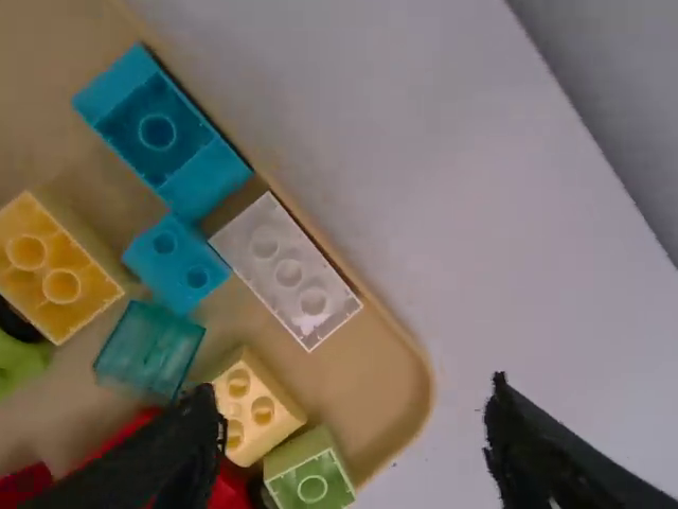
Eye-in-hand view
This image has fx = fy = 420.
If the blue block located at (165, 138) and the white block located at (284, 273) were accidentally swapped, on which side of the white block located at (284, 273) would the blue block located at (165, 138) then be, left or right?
Right
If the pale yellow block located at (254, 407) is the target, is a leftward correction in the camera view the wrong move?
No
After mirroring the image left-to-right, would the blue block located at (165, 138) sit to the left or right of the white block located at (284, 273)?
Right
